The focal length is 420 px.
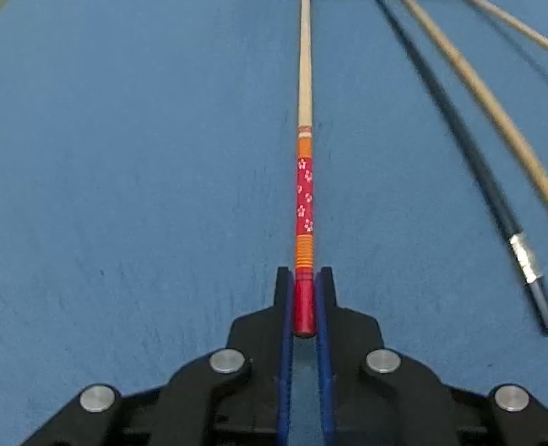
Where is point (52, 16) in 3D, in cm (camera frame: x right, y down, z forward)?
(-18.5, -16.1, 27.5)

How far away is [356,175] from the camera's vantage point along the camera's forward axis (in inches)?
6.73

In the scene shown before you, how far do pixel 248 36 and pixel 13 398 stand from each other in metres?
0.223

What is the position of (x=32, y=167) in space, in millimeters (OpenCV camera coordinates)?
(-123, -25, 185)

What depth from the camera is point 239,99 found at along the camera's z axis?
200 millimetres

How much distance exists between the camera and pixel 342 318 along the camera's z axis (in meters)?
0.096

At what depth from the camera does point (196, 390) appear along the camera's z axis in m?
0.071

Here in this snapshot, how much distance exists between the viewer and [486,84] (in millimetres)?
200

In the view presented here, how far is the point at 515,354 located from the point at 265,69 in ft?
0.591

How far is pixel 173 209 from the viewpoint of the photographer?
0.167m

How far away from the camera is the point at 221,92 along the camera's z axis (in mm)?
204

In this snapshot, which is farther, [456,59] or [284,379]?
[456,59]

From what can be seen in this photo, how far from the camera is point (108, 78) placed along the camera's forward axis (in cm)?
21.9

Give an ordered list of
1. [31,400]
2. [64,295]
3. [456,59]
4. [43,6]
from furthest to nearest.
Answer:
[43,6]
[456,59]
[64,295]
[31,400]

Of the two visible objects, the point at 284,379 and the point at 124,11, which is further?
the point at 124,11

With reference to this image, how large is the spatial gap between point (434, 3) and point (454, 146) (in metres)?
0.145

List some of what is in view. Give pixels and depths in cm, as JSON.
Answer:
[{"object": "black chopstick", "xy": [464, 150], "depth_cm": 17.3}, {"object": "plain wooden chopstick", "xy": [507, 127], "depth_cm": 17.6}, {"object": "blue cloth", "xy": [64, 177], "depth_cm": 18.0}]
